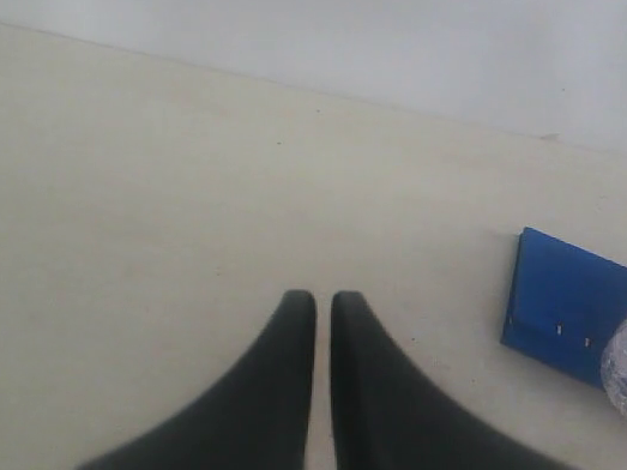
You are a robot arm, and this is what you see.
the surface at x=184, y=378 / the surface at x=549, y=392 distance (cm): 22.6
the surface at x=116, y=7 z-depth (cm): 56.8
Distance (the surface at x=231, y=190, the surface at x=78, y=144) (cm): 12.4
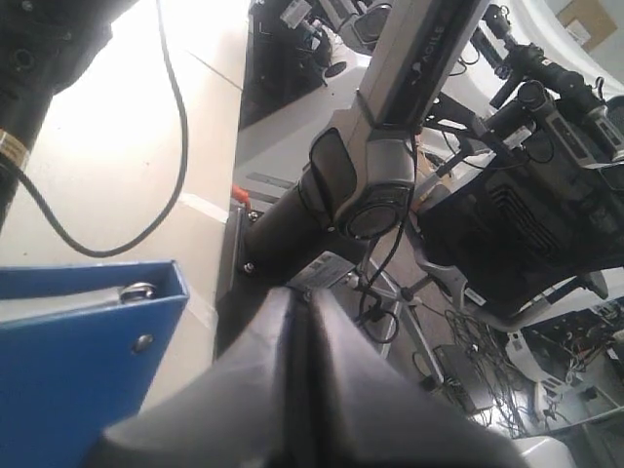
the surface at x=295, y=33 / the surface at x=250, y=384 distance (cm): 144.3
the surface at x=295, y=33 z-depth (cm): 140.6
Distance (the surface at x=607, y=237, the surface at x=81, y=181) (cm): 138.0
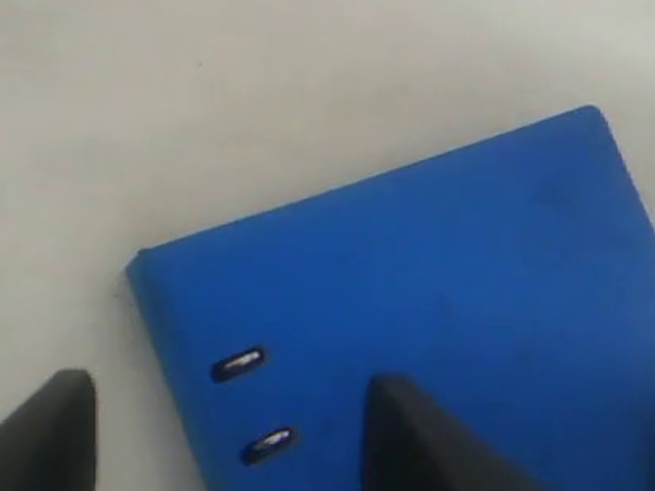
the surface at x=212, y=352 / the surface at x=33, y=26 distance (cm): 9.6
the surface at x=435, y=152 z-depth (cm): 25.5
Distance (the surface at x=253, y=482, the surface at x=435, y=152) (cm): 12.4
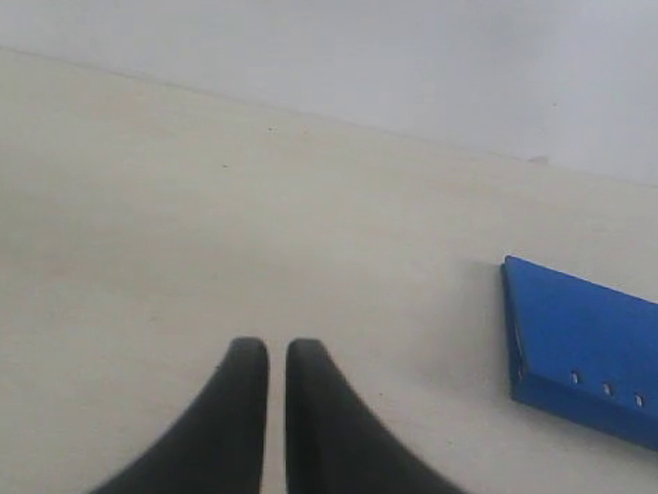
the surface at x=403, y=341 / the surface at x=372, y=187 distance (cm): 18.4
the surface at x=372, y=187 z-depth (cm): 57.9
Distance (the surface at x=324, y=222, the surface at x=580, y=32) (cm): 30.4
